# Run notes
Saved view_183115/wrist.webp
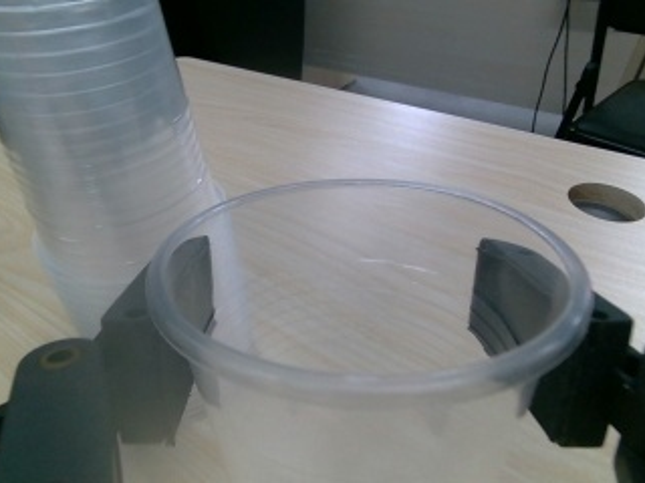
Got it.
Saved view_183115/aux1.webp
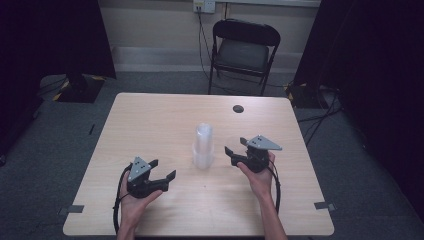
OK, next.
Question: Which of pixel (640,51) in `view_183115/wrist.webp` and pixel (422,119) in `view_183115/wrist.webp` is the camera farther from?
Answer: pixel (640,51) in `view_183115/wrist.webp`

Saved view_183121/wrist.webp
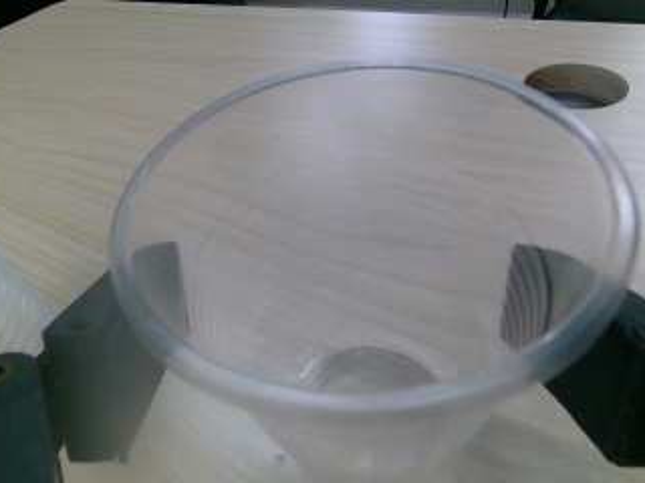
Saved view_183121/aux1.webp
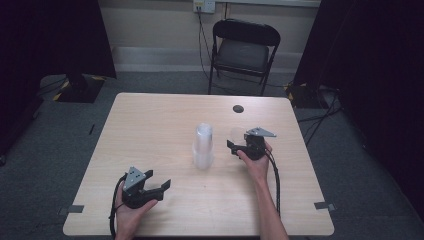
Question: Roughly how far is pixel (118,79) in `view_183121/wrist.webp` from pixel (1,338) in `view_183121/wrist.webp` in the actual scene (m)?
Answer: approximately 0.258 meters

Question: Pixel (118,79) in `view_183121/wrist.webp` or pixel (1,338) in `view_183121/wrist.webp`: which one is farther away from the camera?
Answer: pixel (118,79) in `view_183121/wrist.webp`

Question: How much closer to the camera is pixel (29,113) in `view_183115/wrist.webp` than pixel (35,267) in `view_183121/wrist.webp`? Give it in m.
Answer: 0.080 meters

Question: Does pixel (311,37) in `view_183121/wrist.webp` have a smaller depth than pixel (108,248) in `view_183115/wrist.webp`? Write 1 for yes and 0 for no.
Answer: 0

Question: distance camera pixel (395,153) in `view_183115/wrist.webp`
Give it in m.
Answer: approximately 0.382 meters

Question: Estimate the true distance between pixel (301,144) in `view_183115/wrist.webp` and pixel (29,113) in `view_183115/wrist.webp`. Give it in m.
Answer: approximately 0.298 meters

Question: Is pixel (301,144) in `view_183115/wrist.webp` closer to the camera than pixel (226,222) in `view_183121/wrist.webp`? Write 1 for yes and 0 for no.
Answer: 0

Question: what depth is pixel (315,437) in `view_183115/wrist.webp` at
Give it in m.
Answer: approximately 0.062 meters

